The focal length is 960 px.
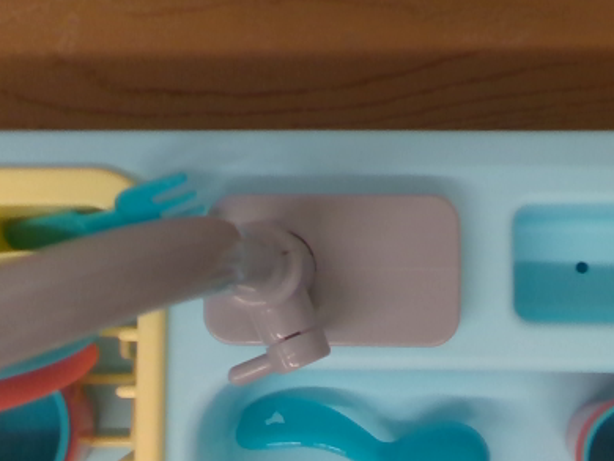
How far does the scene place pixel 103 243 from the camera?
177 millimetres

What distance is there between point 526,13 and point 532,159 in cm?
13.0

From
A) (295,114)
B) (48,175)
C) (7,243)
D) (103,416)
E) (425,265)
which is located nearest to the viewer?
(425,265)

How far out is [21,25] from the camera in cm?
45.2

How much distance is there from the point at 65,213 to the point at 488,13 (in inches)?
8.22

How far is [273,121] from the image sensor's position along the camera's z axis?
437 millimetres

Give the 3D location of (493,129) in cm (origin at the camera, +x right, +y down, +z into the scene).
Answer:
(8.3, -4.5, 42.7)

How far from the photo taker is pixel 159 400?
32.4 cm

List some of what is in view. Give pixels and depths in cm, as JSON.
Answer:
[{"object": "light blue plastic toy sink", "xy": [353, 184], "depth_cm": 32.9}, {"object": "teal dish brush", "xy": [364, 444], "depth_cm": 36.5}]

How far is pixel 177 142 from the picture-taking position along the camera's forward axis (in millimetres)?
341

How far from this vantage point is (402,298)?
31.0 centimetres

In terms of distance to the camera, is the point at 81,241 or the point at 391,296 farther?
the point at 391,296

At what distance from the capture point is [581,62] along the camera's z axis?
16.76 inches

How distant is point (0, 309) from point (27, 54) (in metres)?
0.310

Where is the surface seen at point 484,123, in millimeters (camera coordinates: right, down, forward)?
(79, -48, 428)

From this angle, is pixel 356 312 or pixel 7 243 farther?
pixel 7 243

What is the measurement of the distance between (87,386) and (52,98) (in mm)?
138

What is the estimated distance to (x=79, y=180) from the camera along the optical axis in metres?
0.330
